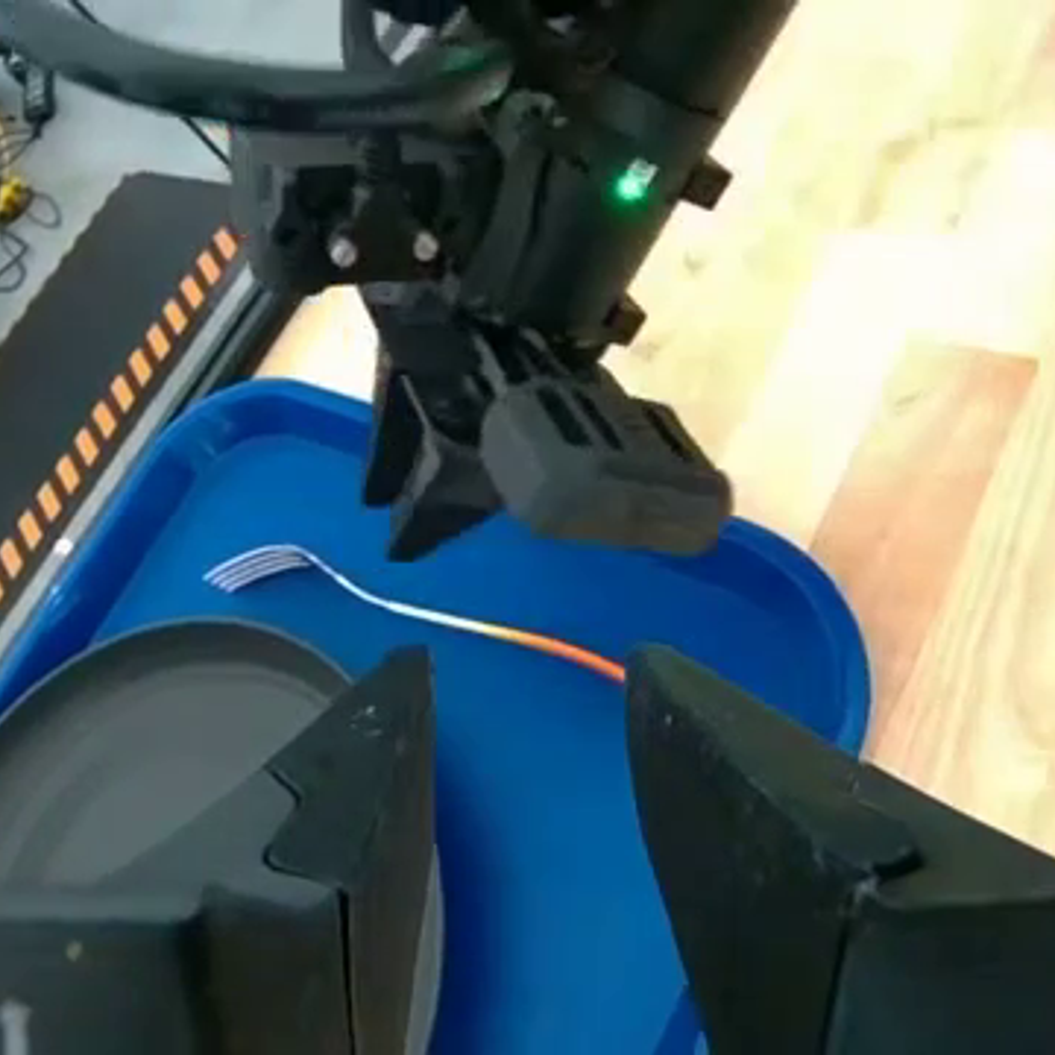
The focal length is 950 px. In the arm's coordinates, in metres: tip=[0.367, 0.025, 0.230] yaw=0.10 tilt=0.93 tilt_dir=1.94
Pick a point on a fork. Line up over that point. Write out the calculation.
Fork: pixel (276, 558)
Where the gripper would land: (730, 959)
Error right in the image ≈ -0.185 m
Error up in the image ≈ 0.184 m
Image right, in the arm's axes = (cos(yaw), sin(yaw)) = (cos(0.10), sin(0.10)) = (0.995, 0.100)
Image up, in the arm's axes = (-sin(yaw), cos(yaw)) = (-0.100, 0.995)
Move = error right × image right + error up × image up = -0.185 × (0.995, 0.100) + 0.184 × (-0.100, 0.995) = (-0.202, 0.165) m
Goal = tip + move = (0.367, 0.025) + (-0.202, 0.165) = (0.165, 0.190) m
Length of the move = √((-0.202)² + 0.165²) = 0.261 m
Already lined up (within 0.02 m)? 0.261 ≥ 0.02, so no
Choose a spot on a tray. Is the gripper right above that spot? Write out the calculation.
Tray: pixel (564, 980)
Where the gripper would land: (730, 959)
Error right in the image ≈ -0.056 m
Error up in the image ≈ -0.003 m
Image right, in the arm's axes = (cos(yaw), sin(yaw)) = (cos(0.10), sin(0.10)) = (0.995, 0.100)
Image up, in the arm's axes = (-sin(yaw), cos(yaw)) = (-0.100, 0.995)
Move = error right × image right + error up × image up = -0.056 × (0.995, 0.100) + (-0.003) × (-0.100, 0.995) = (-0.055, -0.009) m
Goal = tip + move = (0.367, 0.025) + (-0.055, -0.009) = (0.312, 0.016) m
Length of the move = √((-0.055)² + (-0.009)²) = 0.056 m
Lined up (within 0.02 m)? 0.056 ≥ 0.02, so no
